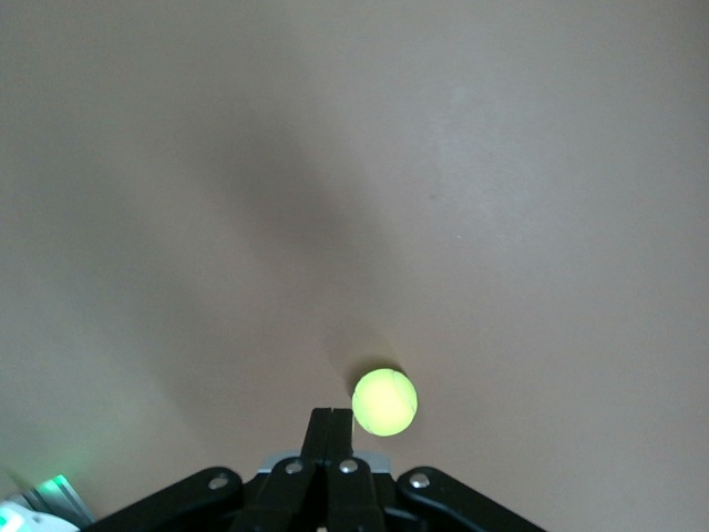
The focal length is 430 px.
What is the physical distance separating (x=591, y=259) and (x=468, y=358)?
0.15 meters

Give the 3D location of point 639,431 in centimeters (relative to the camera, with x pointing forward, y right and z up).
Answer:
(45.4, 30.1, -17.1)

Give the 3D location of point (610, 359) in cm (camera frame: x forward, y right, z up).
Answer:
(42.9, 25.5, -8.9)

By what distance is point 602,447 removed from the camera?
1.513ft

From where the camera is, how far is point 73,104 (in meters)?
0.37

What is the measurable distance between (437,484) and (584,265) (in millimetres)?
355

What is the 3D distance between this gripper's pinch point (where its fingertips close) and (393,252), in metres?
0.26

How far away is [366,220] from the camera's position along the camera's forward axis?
0.40 m

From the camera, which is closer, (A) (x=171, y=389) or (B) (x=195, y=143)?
(B) (x=195, y=143)

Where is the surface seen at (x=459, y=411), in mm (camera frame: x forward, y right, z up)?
(455, 108, -150)

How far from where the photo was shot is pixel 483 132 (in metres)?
0.37

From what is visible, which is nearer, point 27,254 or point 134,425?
point 27,254

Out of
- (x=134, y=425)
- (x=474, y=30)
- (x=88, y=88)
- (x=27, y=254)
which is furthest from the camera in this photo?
(x=134, y=425)

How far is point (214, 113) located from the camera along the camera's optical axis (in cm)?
37.2

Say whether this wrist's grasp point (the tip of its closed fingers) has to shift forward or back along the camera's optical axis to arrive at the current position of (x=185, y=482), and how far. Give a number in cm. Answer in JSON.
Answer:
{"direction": "back", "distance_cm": 5.4}

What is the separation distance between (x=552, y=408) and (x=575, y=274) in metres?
0.15

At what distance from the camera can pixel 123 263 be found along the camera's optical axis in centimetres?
41.9

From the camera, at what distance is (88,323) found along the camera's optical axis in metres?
0.44

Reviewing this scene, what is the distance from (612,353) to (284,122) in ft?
1.27

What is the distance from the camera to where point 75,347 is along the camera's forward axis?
0.45 meters

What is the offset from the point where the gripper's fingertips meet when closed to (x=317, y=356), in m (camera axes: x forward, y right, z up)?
(0.277, -0.031, -0.026)

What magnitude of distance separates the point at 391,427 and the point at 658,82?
379mm

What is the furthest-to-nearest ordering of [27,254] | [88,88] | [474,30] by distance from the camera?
[27,254]
[88,88]
[474,30]

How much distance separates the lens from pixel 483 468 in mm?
476

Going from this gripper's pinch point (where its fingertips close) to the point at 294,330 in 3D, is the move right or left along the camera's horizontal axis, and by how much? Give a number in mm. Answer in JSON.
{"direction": "left", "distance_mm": 54}

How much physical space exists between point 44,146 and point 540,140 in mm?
442

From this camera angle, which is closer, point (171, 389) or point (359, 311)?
point (359, 311)
